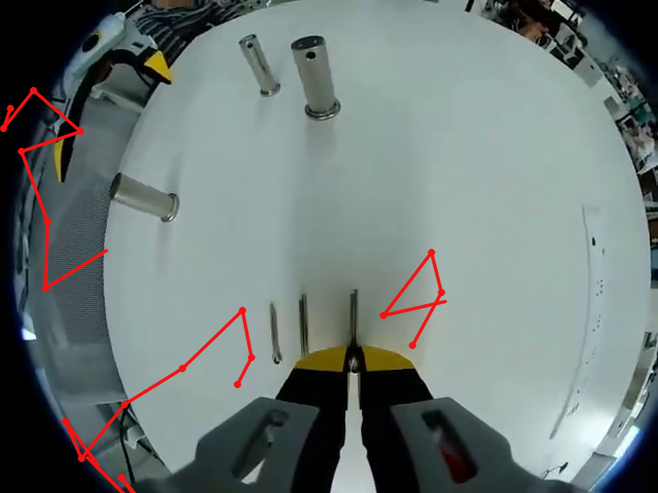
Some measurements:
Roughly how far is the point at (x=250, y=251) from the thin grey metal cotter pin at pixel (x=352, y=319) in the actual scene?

7.7 centimetres.

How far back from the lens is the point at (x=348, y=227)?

12.9 centimetres.

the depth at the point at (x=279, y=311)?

12.5 centimetres.

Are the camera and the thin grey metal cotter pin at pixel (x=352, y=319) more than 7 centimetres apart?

Yep.

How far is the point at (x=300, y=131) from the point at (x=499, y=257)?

16.5 centimetres.

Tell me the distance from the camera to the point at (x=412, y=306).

12.1 centimetres.

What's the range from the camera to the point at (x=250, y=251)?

13.1 centimetres.

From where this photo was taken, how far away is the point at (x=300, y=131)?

13.8 centimetres.

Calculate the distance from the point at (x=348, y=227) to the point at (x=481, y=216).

9.1 centimetres.

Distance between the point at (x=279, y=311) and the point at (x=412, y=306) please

8.1 centimetres.

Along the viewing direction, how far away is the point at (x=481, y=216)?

12.4 centimetres.

